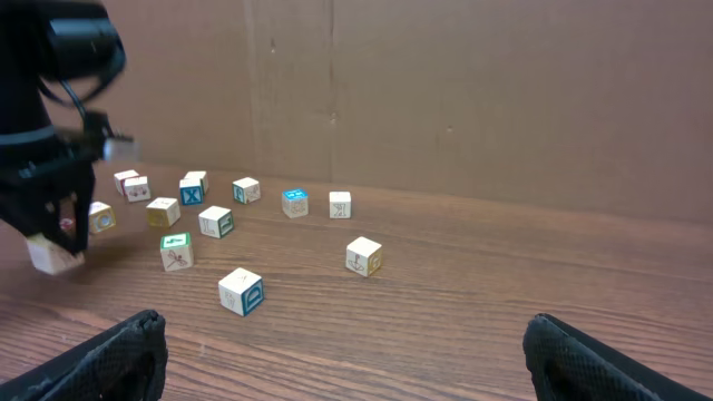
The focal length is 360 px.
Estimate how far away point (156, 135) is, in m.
0.71
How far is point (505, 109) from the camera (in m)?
0.55
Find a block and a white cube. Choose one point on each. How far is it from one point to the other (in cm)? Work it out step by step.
Block: at (241, 290), depth ≈ 34.0 cm
White cube: at (216, 217), depth ≈ 46.5 cm
Difference in the image plane ≈ 9.4 cm
Depth difference = 46.5 − 34.0 = 12.5 cm
Total distance = √(difference in the image plane² + depth difference²) = √(9.4² + 12.5²) = 15.6 cm
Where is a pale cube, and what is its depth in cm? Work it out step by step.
Position in the image: (162, 209)
Edges: (163, 197), (163, 226)
Size in the image = 226 − 197 = 29 px
Physical size ≈ 4.0 cm
Depth = focal length × physical size / size in the image = 360 × 4.0 / 29 = 49.7 cm
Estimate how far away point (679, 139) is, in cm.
51.8
